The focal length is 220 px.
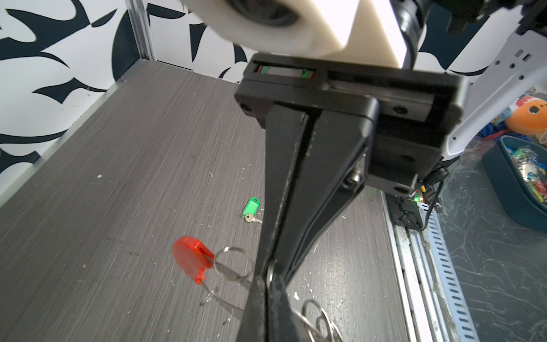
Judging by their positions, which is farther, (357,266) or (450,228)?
(450,228)

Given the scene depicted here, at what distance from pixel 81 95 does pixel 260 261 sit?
2.104ft

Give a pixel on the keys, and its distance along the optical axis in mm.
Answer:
[251, 208], 445 mm

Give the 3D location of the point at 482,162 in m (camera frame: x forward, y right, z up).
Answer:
(0.679, 0.622, 0.025)

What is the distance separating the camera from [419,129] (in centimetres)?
9.9

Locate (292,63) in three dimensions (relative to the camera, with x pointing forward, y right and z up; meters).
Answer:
(0.108, 0.009, 0.050)

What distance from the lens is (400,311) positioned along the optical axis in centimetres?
39.8

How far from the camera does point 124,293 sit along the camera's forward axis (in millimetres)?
327

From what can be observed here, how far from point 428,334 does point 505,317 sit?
0.17m

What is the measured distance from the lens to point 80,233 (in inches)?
14.07

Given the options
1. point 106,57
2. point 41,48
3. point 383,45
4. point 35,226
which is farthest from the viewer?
point 106,57

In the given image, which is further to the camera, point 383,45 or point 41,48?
point 41,48

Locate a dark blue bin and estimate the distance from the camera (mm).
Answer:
(505,187), 595 mm

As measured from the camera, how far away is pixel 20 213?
35.5 centimetres

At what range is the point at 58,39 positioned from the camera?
16.80 inches

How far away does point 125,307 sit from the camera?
0.32 meters

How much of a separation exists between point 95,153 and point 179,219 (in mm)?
233

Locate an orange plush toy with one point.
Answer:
[533, 113]

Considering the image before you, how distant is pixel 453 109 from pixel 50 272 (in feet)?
1.62

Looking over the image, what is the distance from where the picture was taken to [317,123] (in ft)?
0.31
